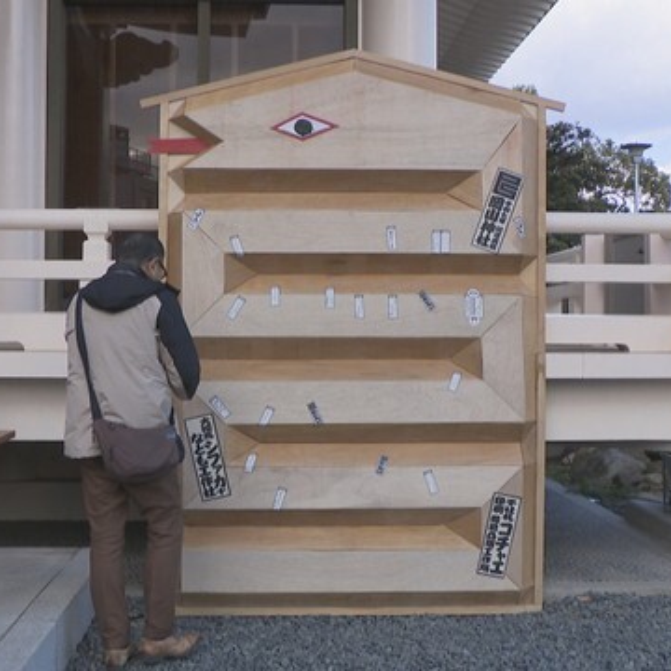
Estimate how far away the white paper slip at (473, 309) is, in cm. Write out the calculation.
Edges: (473, 289), (473, 325)
True span ≈ 17.4 cm
Apparent span = 325 - 289 = 36 px
Focal length ≈ 1040 px
Distance from the camera = focal length × true span / apparent span = 1040 × 17.4 / 36 = 502.7 cm
